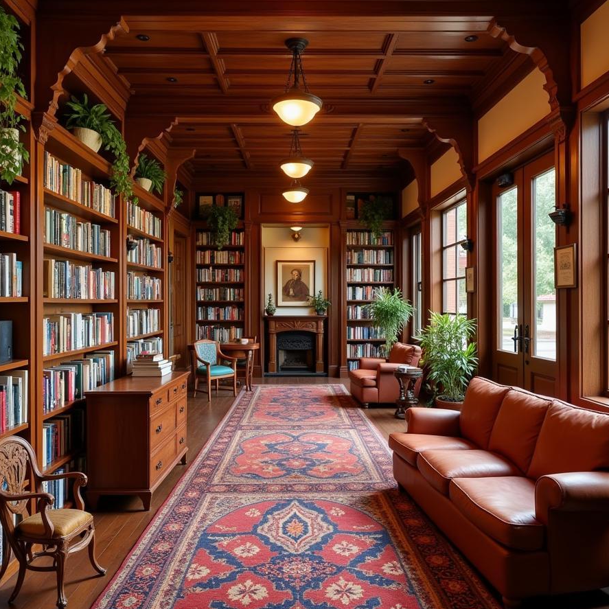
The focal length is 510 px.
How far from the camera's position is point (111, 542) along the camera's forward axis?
3153mm

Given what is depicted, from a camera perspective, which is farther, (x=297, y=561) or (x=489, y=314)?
(x=489, y=314)

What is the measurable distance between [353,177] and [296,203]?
3.81ft

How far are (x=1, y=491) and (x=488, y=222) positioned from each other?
16.8ft

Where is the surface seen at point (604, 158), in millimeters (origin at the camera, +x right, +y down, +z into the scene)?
(2114, -1028, 3634)

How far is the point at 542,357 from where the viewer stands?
464cm

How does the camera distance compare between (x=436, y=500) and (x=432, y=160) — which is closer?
(x=436, y=500)

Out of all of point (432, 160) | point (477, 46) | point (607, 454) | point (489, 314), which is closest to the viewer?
point (607, 454)

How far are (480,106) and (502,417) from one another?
366 centimetres

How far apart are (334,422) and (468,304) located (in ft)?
6.92

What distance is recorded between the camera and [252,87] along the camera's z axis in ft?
18.0

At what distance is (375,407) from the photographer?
282 inches

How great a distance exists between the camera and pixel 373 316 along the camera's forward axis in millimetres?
9251

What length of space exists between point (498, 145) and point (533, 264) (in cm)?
128

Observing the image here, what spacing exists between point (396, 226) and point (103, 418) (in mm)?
7102

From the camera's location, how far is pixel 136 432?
365 centimetres

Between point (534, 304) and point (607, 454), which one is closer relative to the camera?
point (607, 454)

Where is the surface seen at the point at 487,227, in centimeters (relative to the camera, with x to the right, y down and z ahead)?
(204, -86, 573)

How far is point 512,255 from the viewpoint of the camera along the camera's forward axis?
530 centimetres

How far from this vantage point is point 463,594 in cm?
256

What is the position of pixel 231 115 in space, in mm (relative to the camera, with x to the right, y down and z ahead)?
(-835, -2174, 5814)

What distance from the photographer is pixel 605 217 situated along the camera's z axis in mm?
3621

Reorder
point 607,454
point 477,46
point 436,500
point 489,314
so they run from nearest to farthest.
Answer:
point 607,454
point 436,500
point 477,46
point 489,314
